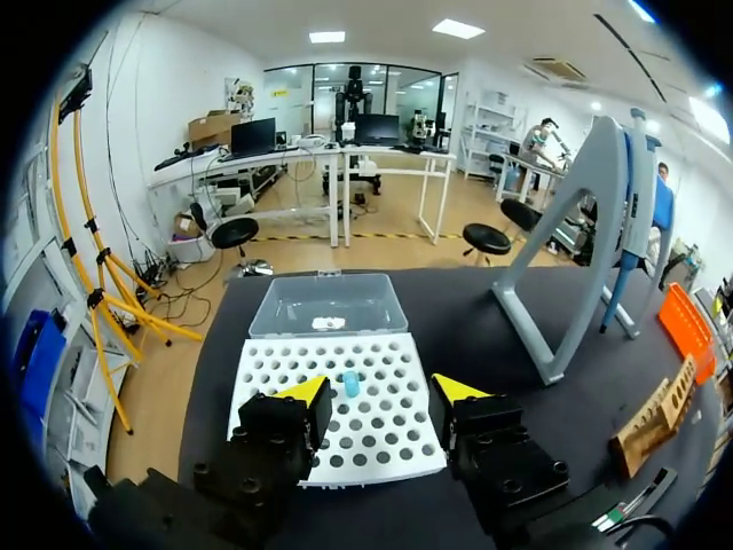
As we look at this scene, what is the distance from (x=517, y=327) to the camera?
0.886 feet

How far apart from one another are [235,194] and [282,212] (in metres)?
0.770

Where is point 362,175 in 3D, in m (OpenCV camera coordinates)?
(-0.193, -1.330, 2.699)

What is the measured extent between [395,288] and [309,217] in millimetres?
2143

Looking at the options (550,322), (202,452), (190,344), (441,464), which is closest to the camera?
(441,464)

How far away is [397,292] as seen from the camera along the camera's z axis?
0.315 meters

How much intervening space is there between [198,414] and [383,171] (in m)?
1.653

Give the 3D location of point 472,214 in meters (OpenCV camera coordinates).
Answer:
(1.059, -0.815, 2.525)

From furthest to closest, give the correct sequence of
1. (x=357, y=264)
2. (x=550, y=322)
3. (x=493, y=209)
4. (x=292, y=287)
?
1. (x=493, y=209)
2. (x=357, y=264)
3. (x=550, y=322)
4. (x=292, y=287)

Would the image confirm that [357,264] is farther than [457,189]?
No

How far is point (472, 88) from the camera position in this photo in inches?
119.68

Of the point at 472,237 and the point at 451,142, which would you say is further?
the point at 451,142

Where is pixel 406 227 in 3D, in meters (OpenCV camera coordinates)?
(0.247, -0.537, 2.146)

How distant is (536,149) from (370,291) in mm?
3130

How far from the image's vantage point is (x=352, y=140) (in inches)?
58.26

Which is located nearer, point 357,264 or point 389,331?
point 389,331

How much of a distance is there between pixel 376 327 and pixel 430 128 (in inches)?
67.44

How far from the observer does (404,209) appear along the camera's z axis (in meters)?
2.486

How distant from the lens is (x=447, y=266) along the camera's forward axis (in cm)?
171.4

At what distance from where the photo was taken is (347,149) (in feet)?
4.460

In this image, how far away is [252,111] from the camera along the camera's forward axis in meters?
3.209

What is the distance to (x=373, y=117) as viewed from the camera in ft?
5.155

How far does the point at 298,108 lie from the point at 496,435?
19.109 feet
